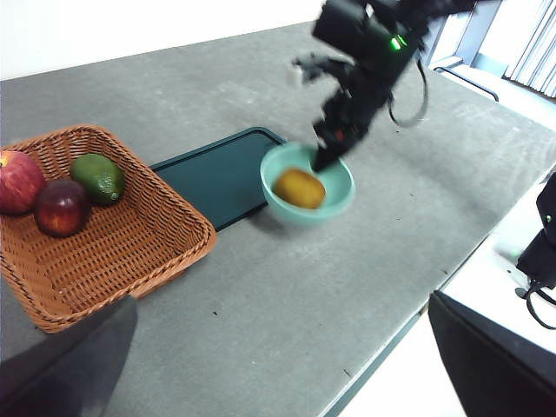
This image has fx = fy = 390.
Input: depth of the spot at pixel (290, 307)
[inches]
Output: 18.5 inches
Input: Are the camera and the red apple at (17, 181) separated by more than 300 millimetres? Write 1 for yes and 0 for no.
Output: 1
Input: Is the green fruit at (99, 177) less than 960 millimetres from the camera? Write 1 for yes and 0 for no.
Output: 1
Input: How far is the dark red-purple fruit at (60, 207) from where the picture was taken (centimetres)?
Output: 44.9 centimetres
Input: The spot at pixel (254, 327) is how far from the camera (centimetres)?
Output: 44.4 centimetres
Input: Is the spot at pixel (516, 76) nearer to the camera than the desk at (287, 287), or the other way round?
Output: The desk at (287, 287)
